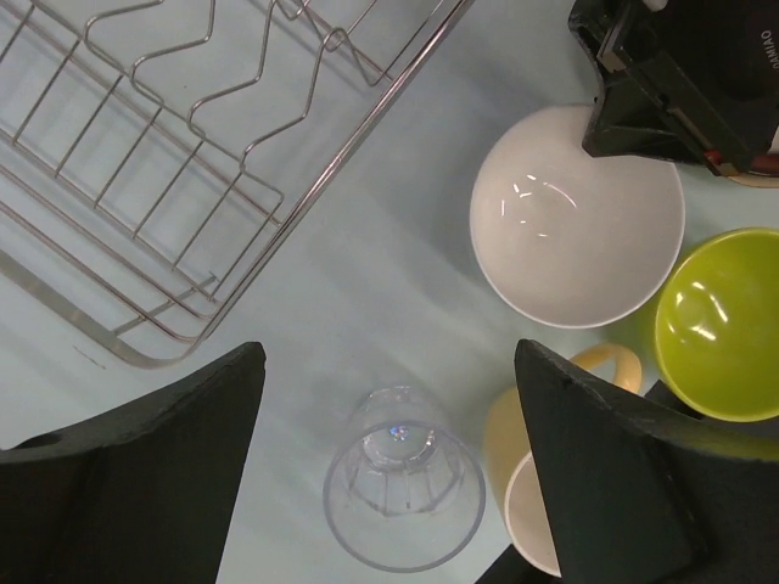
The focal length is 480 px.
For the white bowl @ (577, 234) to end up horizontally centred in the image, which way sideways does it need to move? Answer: left
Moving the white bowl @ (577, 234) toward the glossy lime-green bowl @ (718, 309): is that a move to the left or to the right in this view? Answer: right
